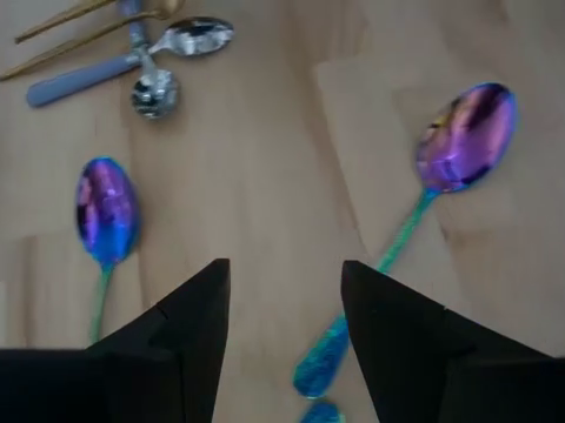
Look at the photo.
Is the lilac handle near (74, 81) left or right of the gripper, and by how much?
148 millimetres left
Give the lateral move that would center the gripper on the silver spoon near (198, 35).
55 millimetres left
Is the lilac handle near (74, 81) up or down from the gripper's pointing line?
Up
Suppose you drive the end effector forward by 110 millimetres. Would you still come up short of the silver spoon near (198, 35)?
Yep
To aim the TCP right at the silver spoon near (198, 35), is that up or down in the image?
Up
